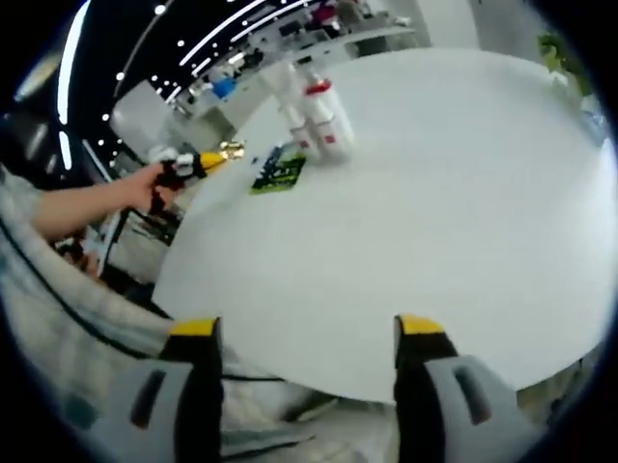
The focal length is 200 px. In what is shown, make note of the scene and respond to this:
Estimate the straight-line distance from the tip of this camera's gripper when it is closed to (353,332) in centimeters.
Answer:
7.4

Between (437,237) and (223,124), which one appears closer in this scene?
(437,237)

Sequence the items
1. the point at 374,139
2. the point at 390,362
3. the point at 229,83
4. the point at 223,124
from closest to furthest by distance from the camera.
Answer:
1. the point at 390,362
2. the point at 374,139
3. the point at 229,83
4. the point at 223,124

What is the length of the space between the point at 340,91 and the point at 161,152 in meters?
0.512

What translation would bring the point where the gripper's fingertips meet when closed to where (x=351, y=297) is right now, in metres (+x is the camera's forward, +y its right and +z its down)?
(0.070, 0.033, 0.016)

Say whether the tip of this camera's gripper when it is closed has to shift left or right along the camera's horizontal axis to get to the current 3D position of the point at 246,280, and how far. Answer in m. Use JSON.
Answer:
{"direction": "left", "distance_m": 0.100}

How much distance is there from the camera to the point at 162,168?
306 millimetres

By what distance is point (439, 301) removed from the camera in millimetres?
151

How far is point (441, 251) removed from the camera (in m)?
0.175

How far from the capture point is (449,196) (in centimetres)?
19.9

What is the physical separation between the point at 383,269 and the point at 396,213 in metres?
0.071

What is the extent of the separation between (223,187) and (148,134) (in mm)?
4185

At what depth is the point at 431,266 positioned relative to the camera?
173 millimetres

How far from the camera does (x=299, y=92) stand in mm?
252

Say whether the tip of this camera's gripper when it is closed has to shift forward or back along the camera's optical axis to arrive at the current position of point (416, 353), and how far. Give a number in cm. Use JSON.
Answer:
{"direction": "back", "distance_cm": 6.2}

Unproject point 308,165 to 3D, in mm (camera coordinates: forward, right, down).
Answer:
(352, 0, -114)

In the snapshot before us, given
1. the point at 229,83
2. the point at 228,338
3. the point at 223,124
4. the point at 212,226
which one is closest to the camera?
the point at 228,338

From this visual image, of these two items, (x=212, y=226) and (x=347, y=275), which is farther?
(x=212, y=226)

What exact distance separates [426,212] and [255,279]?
236 mm

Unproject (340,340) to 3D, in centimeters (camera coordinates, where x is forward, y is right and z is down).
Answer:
(17.7, 3.2, 11.1)

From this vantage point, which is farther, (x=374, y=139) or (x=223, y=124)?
(x=223, y=124)

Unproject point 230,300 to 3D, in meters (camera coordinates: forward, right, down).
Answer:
(0.268, -0.115, 0.106)

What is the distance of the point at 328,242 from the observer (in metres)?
0.246

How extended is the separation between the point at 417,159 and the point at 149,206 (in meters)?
0.471

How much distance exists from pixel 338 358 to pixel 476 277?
0.520 ft

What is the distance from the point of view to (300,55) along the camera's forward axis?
70.02 inches

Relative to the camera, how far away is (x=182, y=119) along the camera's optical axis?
3013 millimetres
